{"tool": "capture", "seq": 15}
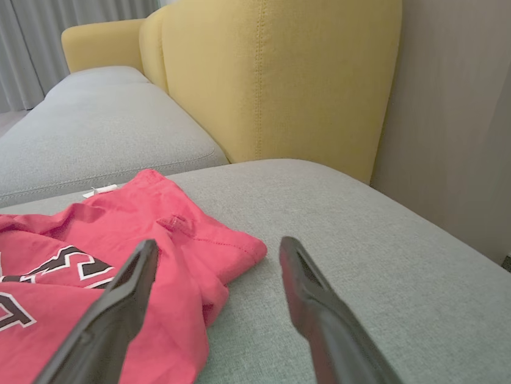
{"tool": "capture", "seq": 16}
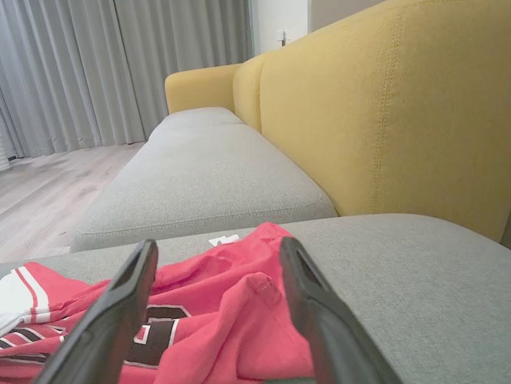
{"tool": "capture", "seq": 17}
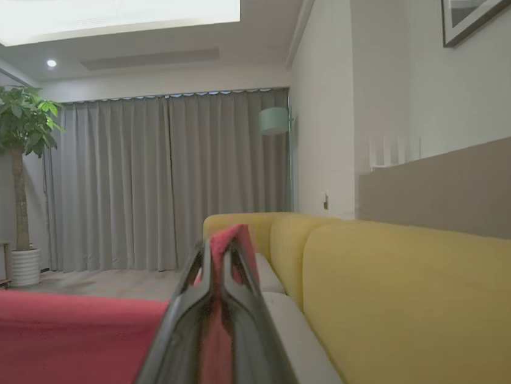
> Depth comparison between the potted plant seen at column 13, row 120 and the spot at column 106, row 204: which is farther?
The spot at column 106, row 204.
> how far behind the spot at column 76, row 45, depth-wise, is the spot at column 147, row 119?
64.0 centimeters.
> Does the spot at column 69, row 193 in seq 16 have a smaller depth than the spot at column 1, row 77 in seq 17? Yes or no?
Yes.
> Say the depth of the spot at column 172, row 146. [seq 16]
104.2 centimeters.
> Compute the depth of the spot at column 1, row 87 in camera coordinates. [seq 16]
304.9 centimeters.
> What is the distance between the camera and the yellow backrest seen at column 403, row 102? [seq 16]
51.8 centimeters.
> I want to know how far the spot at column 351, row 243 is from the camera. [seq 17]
87.3 centimeters.
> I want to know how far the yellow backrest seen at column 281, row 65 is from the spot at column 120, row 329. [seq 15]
52.8 centimeters.
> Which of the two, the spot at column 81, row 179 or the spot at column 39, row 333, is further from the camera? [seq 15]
The spot at column 81, row 179.
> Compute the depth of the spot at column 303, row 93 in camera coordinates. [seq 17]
280.0 centimeters.
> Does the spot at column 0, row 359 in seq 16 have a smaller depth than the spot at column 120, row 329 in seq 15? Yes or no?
No.
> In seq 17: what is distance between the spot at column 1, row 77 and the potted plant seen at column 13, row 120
73.5 centimeters.
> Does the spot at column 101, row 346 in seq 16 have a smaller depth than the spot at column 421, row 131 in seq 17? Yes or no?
Yes.
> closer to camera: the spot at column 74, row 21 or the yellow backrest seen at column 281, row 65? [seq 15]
The yellow backrest seen at column 281, row 65.
